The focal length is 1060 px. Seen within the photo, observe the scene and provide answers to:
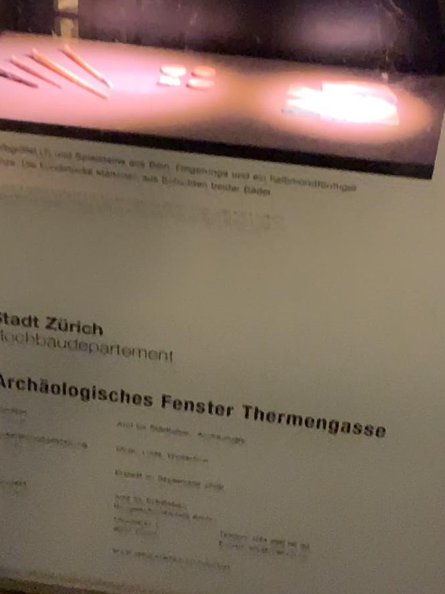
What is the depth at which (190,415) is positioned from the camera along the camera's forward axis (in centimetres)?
85

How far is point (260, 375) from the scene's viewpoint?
0.82 meters

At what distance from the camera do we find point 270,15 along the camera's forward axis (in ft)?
2.98

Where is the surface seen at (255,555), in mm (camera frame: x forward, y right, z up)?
(924, 28, -219)

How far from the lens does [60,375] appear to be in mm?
847

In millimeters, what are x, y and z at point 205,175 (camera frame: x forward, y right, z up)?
(745, -12, 85)

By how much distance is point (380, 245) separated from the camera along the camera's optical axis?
0.76m

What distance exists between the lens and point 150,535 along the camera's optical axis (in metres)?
0.93

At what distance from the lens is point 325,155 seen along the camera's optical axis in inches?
29.1

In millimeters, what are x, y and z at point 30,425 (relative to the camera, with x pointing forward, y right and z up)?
(879, -157, -105)

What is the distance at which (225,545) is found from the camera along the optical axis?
0.92 metres

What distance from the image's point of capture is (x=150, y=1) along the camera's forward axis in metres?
0.91
